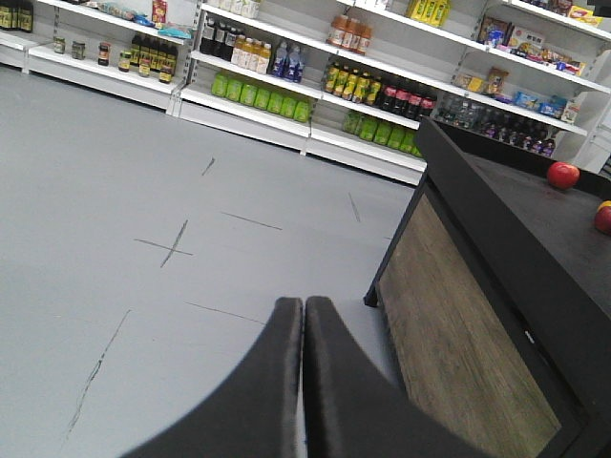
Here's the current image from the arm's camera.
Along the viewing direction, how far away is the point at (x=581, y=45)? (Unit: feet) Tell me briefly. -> Somewhere near 11.0 ft.
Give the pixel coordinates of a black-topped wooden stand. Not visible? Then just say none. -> (x=477, y=315)
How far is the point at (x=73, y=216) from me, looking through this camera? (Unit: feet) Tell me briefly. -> Maybe 6.0 ft.
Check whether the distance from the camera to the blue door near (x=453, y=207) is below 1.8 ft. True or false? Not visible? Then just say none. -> none
